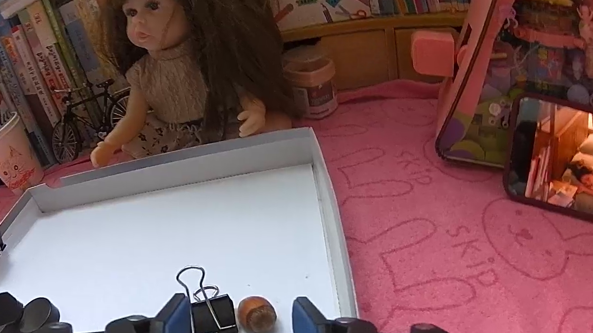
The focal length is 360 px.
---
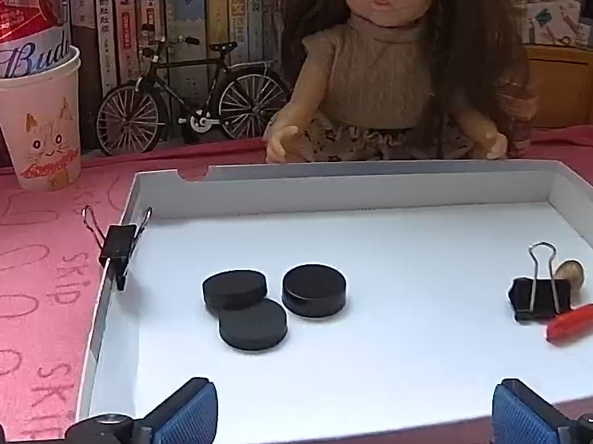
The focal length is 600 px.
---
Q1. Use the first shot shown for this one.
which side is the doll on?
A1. Left

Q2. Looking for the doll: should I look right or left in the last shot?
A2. Right

